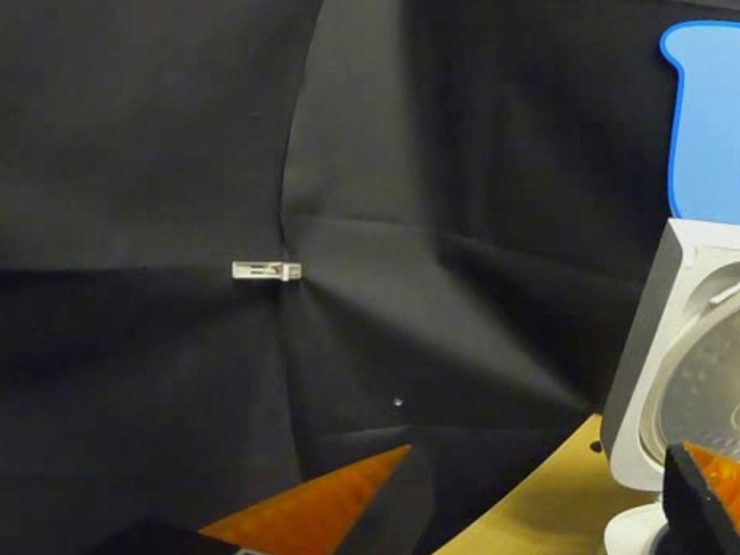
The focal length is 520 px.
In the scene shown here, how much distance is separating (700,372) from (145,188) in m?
0.595

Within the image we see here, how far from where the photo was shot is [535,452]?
2.667ft

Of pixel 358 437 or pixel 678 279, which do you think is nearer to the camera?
pixel 678 279

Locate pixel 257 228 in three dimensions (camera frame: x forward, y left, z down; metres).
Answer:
(0.679, 0.155, -0.069)

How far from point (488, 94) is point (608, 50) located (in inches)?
7.03

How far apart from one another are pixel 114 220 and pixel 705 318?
0.592 m

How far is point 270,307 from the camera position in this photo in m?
0.715

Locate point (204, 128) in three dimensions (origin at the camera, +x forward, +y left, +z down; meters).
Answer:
(0.597, 0.219, -0.197)

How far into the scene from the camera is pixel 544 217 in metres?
0.630

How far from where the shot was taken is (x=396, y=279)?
764 millimetres

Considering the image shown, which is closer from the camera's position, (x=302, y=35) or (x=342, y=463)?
(x=302, y=35)

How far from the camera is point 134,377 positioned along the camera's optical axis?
1.971 ft

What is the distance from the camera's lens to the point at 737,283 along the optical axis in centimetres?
24.2

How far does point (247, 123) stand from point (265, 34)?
138 mm

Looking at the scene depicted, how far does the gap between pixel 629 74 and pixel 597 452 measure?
2.003 ft

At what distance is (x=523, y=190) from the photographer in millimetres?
637

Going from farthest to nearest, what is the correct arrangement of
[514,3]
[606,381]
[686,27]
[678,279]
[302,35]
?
[606,381]
[302,35]
[514,3]
[686,27]
[678,279]

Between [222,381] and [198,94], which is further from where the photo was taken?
[222,381]

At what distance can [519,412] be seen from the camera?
802 mm

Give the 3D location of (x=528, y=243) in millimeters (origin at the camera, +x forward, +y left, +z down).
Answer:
(659, -212, -52)

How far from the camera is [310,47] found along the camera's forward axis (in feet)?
2.164

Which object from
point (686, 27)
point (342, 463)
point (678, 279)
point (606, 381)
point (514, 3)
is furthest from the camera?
point (342, 463)

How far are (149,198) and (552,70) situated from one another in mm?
524
